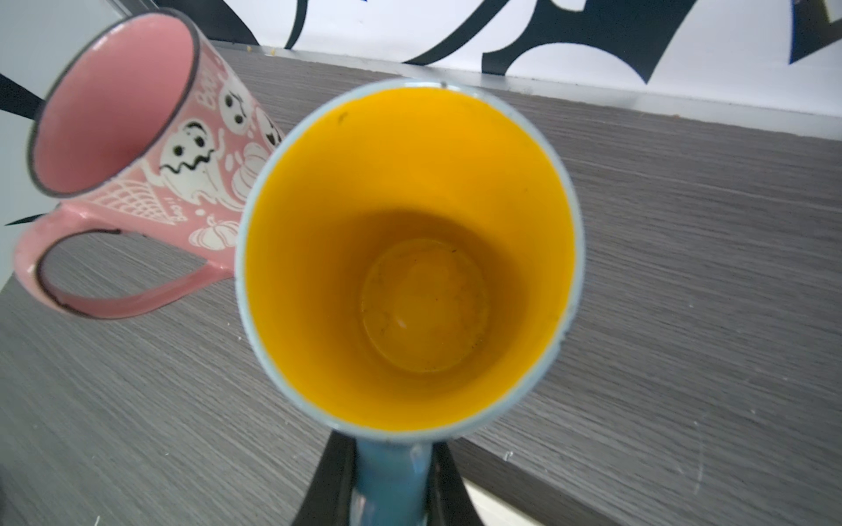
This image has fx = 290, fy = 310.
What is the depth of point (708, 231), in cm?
16.2
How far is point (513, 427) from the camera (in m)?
0.16
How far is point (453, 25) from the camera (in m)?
0.23
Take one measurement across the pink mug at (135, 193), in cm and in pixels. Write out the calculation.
True size ≈ 13.0 cm
Edge pixels: (91, 317), (195, 26)
Size in pixels = √((195 - 91)² + (317 - 26)²) = 309 px
